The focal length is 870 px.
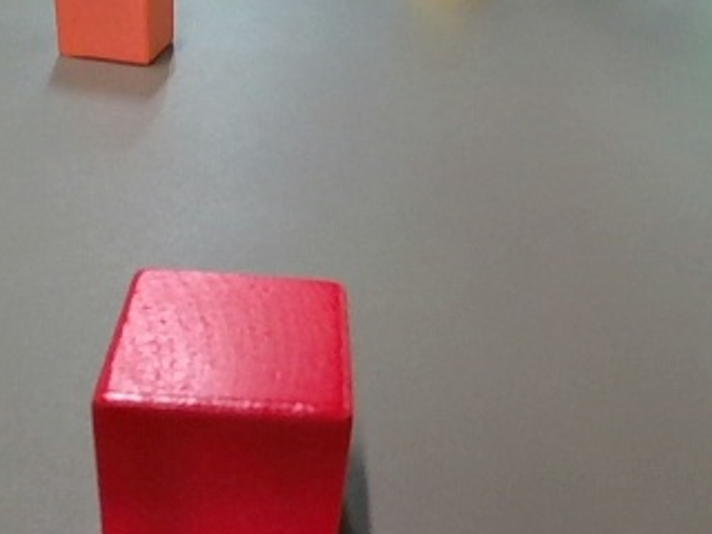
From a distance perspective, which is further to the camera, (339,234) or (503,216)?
(503,216)

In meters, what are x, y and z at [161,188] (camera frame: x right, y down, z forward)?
(-0.077, -0.031, 0.341)

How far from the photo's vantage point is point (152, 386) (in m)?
0.165

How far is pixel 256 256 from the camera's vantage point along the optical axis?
30.3 centimetres

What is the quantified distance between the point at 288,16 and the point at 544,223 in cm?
28.6

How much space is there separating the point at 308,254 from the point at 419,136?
128 mm

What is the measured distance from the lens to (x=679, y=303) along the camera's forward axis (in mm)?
306

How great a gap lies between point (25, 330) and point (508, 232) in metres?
0.181

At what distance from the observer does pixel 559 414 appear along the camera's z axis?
24.5 centimetres

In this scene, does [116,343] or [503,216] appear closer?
[116,343]

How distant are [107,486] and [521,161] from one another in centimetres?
27.9

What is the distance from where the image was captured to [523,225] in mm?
345

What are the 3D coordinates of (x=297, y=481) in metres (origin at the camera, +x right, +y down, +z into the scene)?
(-0.012, 0.043, 0.171)

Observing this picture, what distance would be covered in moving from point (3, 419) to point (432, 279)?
14.8cm

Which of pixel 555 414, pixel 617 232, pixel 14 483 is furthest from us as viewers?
pixel 617 232

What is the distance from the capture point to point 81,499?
0.656 feet

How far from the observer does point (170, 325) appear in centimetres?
18.2

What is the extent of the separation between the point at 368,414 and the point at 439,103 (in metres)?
0.255

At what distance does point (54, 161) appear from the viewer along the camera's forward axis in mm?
350

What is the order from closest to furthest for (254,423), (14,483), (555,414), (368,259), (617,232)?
(254,423) < (14,483) < (555,414) < (368,259) < (617,232)

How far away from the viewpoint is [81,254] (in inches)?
11.49

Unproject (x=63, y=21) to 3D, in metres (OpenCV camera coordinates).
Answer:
(-0.151, -0.126, 0.449)

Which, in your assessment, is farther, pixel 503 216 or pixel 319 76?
pixel 319 76
